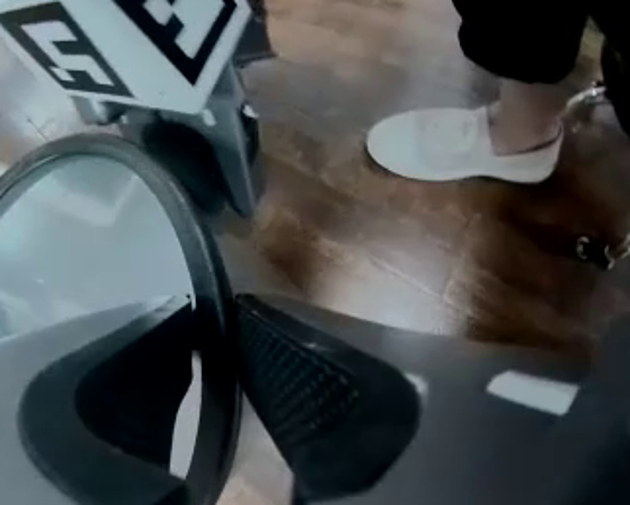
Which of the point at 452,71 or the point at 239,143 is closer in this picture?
the point at 239,143

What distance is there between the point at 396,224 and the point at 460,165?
0.12 meters

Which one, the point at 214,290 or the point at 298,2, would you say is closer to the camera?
the point at 214,290

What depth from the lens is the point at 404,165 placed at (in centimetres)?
40.3

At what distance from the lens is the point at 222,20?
0.277 ft

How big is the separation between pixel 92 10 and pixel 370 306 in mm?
369

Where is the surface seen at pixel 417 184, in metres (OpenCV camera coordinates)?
(0.139, -0.084, 0.401)

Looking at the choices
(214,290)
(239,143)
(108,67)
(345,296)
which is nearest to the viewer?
(108,67)

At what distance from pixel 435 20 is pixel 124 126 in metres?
0.61

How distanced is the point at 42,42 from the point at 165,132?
3.98 inches

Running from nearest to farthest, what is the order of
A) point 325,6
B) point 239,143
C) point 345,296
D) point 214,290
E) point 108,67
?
1. point 108,67
2. point 214,290
3. point 239,143
4. point 345,296
5. point 325,6

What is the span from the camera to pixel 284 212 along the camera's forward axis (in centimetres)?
40.0

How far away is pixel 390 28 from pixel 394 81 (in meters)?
0.15

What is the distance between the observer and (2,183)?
0.11 metres

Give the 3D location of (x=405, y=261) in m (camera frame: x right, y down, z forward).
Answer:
(0.110, 0.013, 0.381)

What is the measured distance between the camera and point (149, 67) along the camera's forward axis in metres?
0.07

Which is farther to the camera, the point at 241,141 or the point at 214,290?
the point at 241,141

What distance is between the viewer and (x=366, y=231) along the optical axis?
0.39 metres

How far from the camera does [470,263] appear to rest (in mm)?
376

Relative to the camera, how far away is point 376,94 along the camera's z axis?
0.44 m

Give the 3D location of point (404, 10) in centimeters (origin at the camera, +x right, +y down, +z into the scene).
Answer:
(21.7, -46.2, 48.5)

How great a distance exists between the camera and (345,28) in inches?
18.94
